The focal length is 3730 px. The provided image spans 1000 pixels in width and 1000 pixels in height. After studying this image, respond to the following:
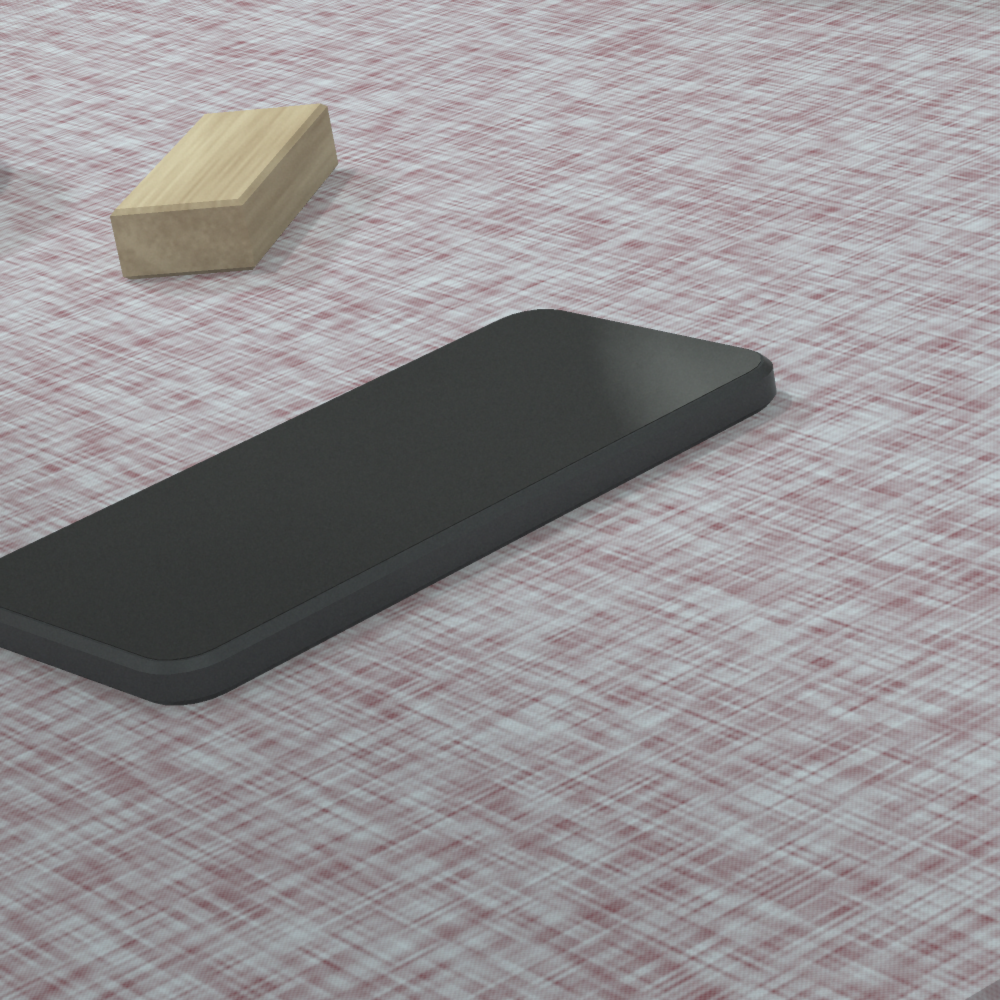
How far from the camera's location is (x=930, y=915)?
1.661 ft

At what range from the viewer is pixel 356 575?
625 millimetres

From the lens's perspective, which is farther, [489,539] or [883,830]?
[489,539]

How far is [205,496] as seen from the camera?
26.35 inches

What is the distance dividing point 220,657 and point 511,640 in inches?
1.88

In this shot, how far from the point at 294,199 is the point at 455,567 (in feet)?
0.708

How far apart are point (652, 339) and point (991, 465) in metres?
0.086

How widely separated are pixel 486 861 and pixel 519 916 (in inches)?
0.72

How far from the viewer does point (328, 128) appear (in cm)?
86.1

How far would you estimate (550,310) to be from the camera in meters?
0.729

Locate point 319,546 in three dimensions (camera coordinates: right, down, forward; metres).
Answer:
(-0.031, 0.008, 0.639)

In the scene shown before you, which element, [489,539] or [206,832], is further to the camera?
[489,539]

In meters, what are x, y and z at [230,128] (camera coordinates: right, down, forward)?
(-0.062, -0.085, 0.853)

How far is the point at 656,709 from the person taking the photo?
578 millimetres

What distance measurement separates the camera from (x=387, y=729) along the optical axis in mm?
588

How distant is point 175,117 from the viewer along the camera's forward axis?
93.0 centimetres

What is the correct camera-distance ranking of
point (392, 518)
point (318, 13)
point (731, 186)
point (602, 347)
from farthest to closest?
point (318, 13)
point (731, 186)
point (602, 347)
point (392, 518)
